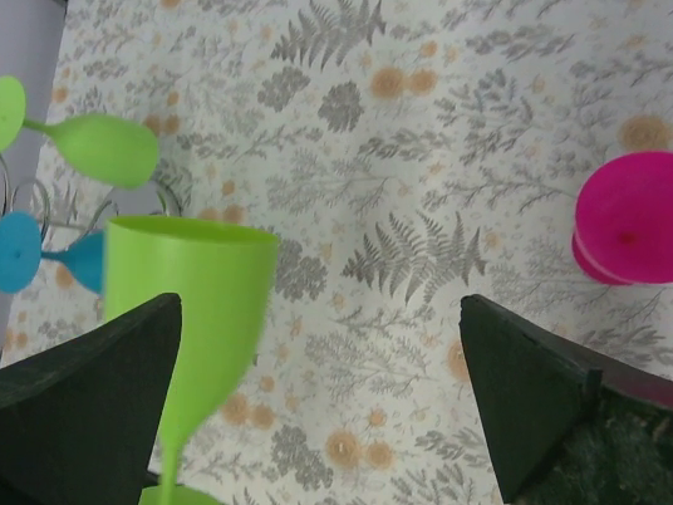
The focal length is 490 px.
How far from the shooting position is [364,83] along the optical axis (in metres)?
0.573

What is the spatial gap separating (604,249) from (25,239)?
463mm

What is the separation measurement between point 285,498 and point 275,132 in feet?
1.435

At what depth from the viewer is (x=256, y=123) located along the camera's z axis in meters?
0.630

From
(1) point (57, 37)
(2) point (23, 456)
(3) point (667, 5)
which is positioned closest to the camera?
(2) point (23, 456)

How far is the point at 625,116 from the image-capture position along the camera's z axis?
0.462m

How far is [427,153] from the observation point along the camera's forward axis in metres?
0.536

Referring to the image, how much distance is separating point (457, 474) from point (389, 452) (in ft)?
0.233

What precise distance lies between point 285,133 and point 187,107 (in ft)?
0.560

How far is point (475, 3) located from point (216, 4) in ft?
1.186

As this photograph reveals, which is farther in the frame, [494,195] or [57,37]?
[57,37]

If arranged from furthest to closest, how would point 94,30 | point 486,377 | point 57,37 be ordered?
point 57,37, point 94,30, point 486,377

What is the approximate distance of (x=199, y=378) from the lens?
0.721ft

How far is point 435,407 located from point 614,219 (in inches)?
10.87

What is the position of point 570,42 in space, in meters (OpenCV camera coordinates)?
(0.233, -0.210, 0.487)

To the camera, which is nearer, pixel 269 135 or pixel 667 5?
pixel 667 5

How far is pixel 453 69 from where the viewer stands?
0.532 m

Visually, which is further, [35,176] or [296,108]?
[35,176]

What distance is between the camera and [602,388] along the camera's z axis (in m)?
0.077

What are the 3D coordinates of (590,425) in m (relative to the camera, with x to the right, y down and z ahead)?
(0.040, 0.027, 0.078)

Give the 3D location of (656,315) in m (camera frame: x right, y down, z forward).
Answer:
(0.282, 0.056, 0.440)

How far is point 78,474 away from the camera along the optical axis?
87 mm

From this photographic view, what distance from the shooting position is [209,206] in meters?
0.648
